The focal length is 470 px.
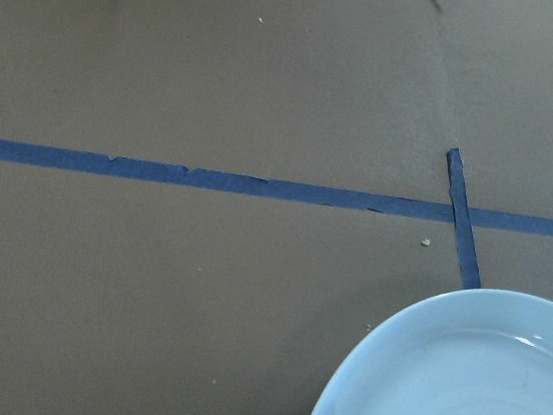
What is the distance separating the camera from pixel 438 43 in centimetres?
28.9

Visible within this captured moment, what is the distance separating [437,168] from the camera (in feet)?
0.801

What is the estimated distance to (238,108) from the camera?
0.233 meters

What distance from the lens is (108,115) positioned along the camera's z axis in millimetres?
215

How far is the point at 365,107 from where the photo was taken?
25.2 centimetres

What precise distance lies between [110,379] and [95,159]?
3.61 inches

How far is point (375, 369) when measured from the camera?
0.176 m

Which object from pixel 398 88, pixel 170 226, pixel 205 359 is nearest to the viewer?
pixel 205 359

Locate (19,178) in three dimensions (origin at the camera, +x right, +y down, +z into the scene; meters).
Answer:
(-0.105, -0.012, 0.193)

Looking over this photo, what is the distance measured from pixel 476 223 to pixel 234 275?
12.7 cm

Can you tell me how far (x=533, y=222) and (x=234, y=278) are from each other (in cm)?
16.2

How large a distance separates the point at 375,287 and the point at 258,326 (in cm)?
5.6

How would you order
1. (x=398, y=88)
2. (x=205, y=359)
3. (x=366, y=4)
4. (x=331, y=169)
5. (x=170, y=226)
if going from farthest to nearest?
1. (x=366, y=4)
2. (x=398, y=88)
3. (x=331, y=169)
4. (x=170, y=226)
5. (x=205, y=359)

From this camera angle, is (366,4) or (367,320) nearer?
(367,320)

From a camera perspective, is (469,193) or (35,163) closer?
(35,163)

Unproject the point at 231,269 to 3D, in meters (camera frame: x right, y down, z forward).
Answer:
(-0.019, 0.026, 0.196)

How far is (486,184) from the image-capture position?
24.7 cm

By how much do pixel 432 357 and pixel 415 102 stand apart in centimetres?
14.3

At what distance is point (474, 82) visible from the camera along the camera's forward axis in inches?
11.05

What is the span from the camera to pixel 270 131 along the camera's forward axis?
0.231m

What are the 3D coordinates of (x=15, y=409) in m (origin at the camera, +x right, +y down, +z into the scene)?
(-0.088, 0.068, 0.158)

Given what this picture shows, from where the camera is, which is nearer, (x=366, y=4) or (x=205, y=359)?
(x=205, y=359)

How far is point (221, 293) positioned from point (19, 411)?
0.261ft
